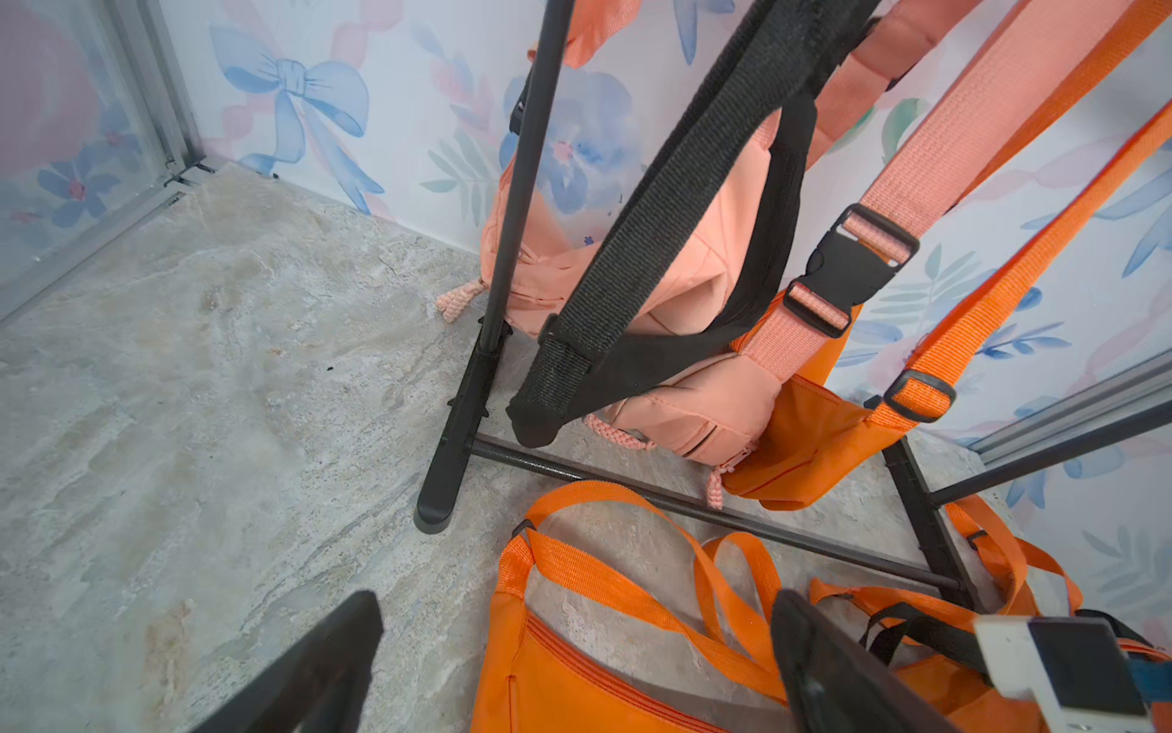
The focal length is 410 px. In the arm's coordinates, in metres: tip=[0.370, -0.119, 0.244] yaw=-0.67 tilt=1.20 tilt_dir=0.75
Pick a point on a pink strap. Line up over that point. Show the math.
Pink strap: pixel (1047, 34)
Going straight down, the gripper lands at: (447, 693)
Offset right in the picture ≈ 0.164 m
Offset up in the picture ≈ 0.191 m
Picture right, in the arm's axes = (cos(yaw), sin(yaw)) = (cos(-0.67), sin(-0.67)) = (0.784, -0.621)
Picture up, in the arm's axes = (-sin(yaw), cos(yaw)) = (0.621, 0.784)
Move = offset right · picture right + offset up · picture up = 0.164 · (0.784, -0.621) + 0.191 · (0.621, 0.784) = (0.247, 0.048) m
Target = tip + move = (0.370, -0.119) + (0.247, 0.048) = (0.617, -0.071) m
Length of the move = √(0.247² + 0.048²) = 0.252 m
Lined up already (within 0.02 m)? 0.252 ≥ 0.02, so no
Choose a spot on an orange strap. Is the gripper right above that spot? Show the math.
Orange strap: pixel (942, 355)
Going straight down, the gripper lands at: (447, 693)
Offset right in the picture ≈ 0.187 m
Offset up in the picture ≈ 0.116 m
Picture right, in the arm's axes = (cos(yaw), sin(yaw)) = (cos(-0.67), sin(-0.67)) = (0.784, -0.621)
Picture up, in the arm's axes = (-sin(yaw), cos(yaw)) = (0.621, 0.784)
Move = offset right · picture right + offset up · picture up = 0.187 · (0.784, -0.621) + 0.116 · (0.621, 0.784) = (0.219, -0.025) m
Target = tip + move = (0.370, -0.119) + (0.219, -0.025) = (0.589, -0.144) m
Length of the move = √(0.219² + (-0.025)²) = 0.220 m
Lined up (within 0.02 m)? 0.220 ≥ 0.02, so no
